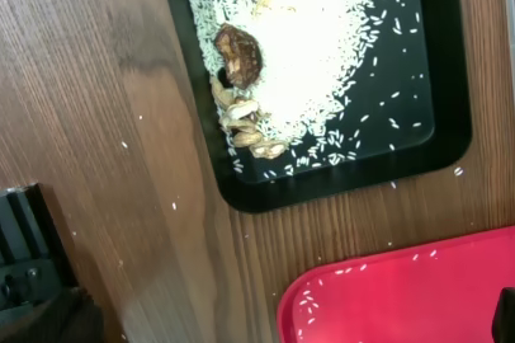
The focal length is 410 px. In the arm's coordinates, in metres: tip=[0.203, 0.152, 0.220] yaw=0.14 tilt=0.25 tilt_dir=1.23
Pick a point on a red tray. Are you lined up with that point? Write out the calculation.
Red tray: at (386, 315)
Going straight down, the gripper lands at: (261, 137)
Error right in the image: about 0.114 m
Error up in the image: about -0.169 m
Image right, in the arm's axes = (cos(yaw), sin(yaw)) = (cos(0.14), sin(0.14)) = (0.990, 0.140)
Image up, in the arm's axes = (-sin(yaw), cos(yaw)) = (-0.140, 0.990)
Move = error right * image right + error up * image up = 0.114 * (0.990, 0.140) + (-0.169) * (-0.140, 0.990) = (0.137, -0.151) m
New position = tip + move = (0.203, 0.152) + (0.137, -0.151) = (0.340, 0.001) m
Length of the move = sqrt(0.137^2 + (-0.151)^2) = 0.204 m
Lined up (within 0.02 m)? 0.204 >= 0.02, so no
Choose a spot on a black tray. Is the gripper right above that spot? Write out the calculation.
Black tray: at (430, 147)
Going straight down, the gripper lands at: (261, 137)
Error right in the image: about 0.139 m
Error up in the image: about -0.009 m
Image right, in the arm's axes = (cos(yaw), sin(yaw)) = (cos(0.14), sin(0.14)) = (0.990, 0.140)
Image up, in the arm's axes = (-sin(yaw), cos(yaw)) = (-0.140, 0.990)
Move = error right * image right + error up * image up = 0.139 * (0.990, 0.140) + (-0.009) * (-0.140, 0.990) = (0.139, 0.011) m
New position = tip + move = (0.203, 0.152) + (0.139, 0.011) = (0.342, 0.163) m
Length of the move = sqrt(0.139^2 + 0.011^2) = 0.139 m
Lined up (within 0.02 m)? 0.139 >= 0.02, so no
